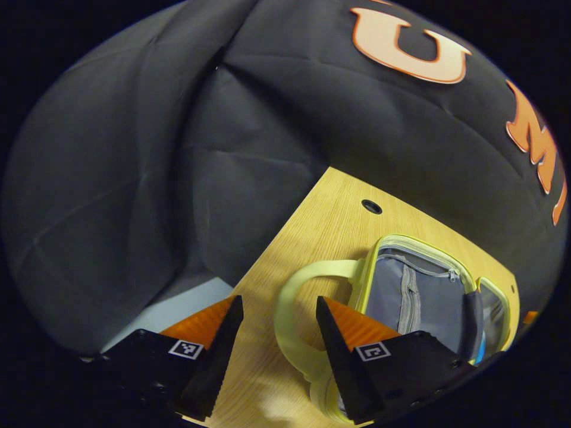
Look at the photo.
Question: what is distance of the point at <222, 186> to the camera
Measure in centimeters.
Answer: 53.8

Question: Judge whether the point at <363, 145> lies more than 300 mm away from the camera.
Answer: Yes.

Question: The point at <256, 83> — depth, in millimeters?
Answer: 395

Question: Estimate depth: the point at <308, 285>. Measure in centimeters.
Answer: 20.1

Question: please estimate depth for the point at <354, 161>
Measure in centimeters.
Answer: 49.3

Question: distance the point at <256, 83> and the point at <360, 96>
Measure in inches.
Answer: 10.7

